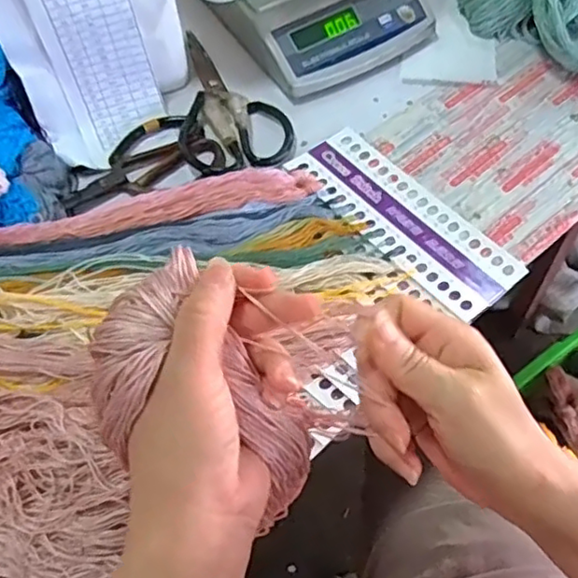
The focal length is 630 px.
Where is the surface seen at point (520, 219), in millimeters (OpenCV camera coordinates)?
(219, -65, 578)

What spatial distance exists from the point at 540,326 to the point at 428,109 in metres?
0.683

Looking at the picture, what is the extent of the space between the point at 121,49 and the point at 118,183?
13.0 centimetres

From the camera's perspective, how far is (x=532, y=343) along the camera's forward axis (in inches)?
45.33

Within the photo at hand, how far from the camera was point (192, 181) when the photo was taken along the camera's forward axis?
61.9 centimetres

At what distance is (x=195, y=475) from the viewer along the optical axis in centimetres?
26.0

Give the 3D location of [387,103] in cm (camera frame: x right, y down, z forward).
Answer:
(10.6, -19.4, 67.3)

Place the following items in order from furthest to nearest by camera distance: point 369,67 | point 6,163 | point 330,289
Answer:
point 369,67 → point 6,163 → point 330,289

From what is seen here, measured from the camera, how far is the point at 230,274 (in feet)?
0.964

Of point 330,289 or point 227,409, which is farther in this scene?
point 330,289

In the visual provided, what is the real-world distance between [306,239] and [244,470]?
1.041 ft

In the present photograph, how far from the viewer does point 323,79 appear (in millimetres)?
668

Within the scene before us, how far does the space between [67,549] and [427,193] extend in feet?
1.387

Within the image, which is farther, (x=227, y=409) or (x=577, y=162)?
(x=577, y=162)

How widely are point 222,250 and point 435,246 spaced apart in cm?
19.0

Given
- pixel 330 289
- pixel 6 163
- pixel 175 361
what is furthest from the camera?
pixel 6 163

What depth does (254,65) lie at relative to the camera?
71.1cm

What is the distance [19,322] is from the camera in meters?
0.511

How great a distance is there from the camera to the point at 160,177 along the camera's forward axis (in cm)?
64.1

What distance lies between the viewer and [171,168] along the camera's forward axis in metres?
0.646

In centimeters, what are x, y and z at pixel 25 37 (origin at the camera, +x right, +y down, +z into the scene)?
(-23.1, -22.2, 61.8)

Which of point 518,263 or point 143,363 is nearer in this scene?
point 143,363

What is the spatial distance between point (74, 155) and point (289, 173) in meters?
0.215
